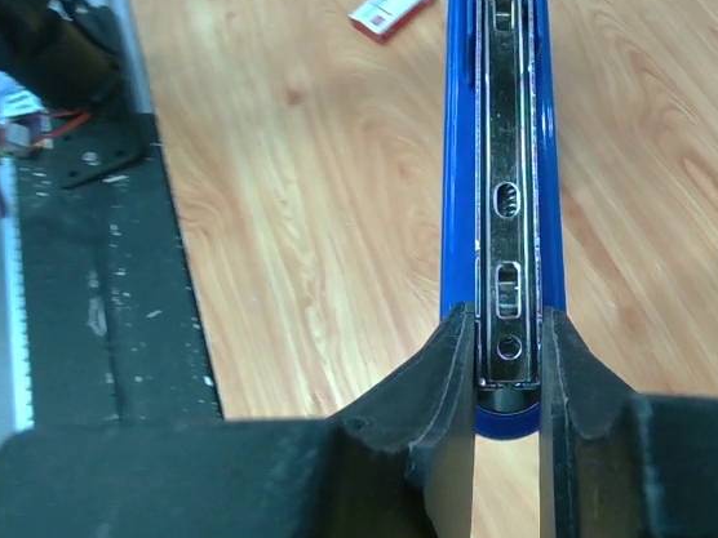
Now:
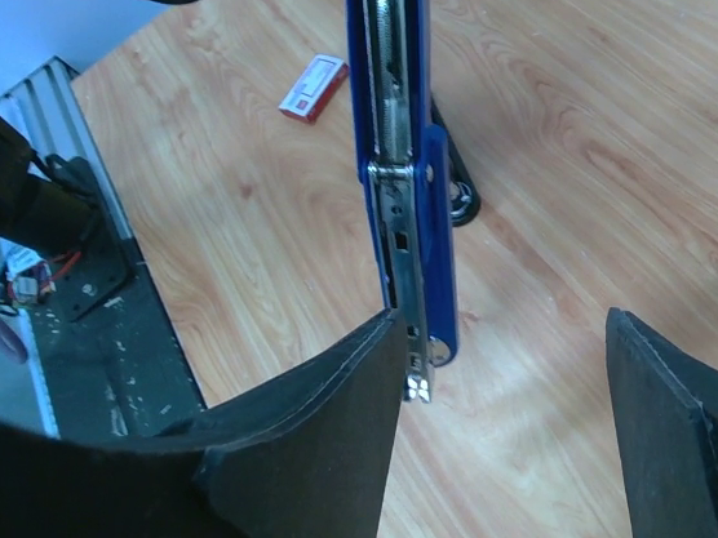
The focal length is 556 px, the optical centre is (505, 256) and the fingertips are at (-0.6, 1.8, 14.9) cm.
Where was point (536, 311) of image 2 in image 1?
[595, 315]
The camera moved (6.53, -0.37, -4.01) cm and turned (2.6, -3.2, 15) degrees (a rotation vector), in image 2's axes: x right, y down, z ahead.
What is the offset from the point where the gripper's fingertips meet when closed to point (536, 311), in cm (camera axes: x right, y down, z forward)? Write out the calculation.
In image 1: (595, 315)
Lens distortion: small
Corrected for the turn = (595, 315) rotated by (-2.6, 3.2, -15) degrees = (643, 311)
Parallax in x = 643 - 536 = 107 px
Pixels from centre = 643 - 505 = 138 px
Depth = (focal length * move right - pixels from centre * move ahead) / parallax = (556 * 6.53 - 138 * (-4.01)) / 107 = (3630.68 - (-553.38)) / 107 = 4184.06 / 107 = 39.1 cm
Right of the camera = (x - centre x) * depth / focal length = (536 - 505) * 39.1 / 556 = 2.2 cm
Down from the camera = (y - centre y) * depth / focal length = (311 - 256) * 39.1 / 556 = 3.9 cm
From the fingertips = (right, down, depth) - fingertips = (2.2, 3.9, 39.1) - (-0.6, 1.8, 14.9) = (2.8, 2.1, 24.2) cm
Between the fingers? no
